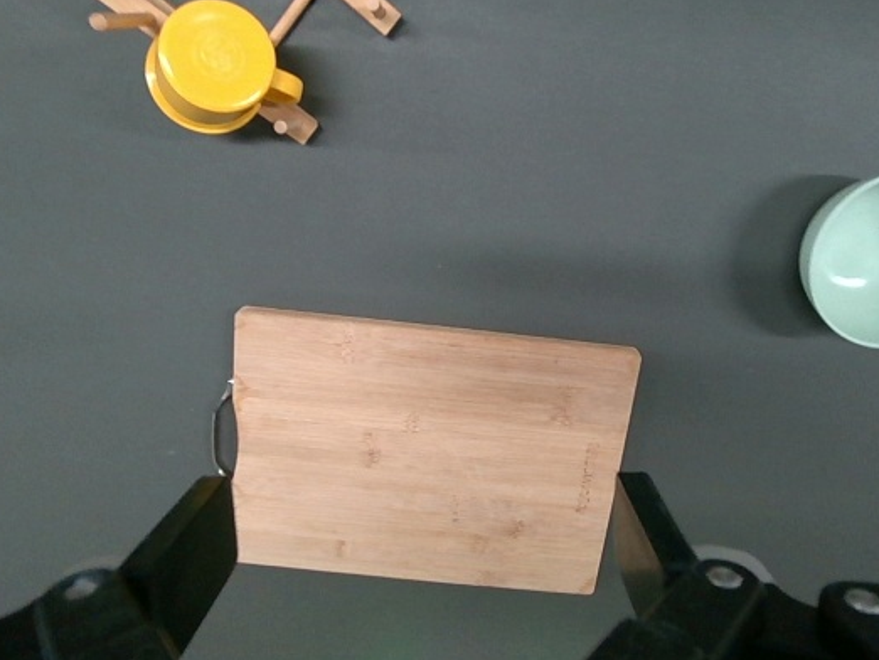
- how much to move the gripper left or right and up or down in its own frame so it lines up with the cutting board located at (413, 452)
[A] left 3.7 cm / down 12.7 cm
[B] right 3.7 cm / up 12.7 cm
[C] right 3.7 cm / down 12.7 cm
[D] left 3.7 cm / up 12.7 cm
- A
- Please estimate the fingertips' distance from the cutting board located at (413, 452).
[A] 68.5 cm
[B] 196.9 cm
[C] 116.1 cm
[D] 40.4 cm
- D
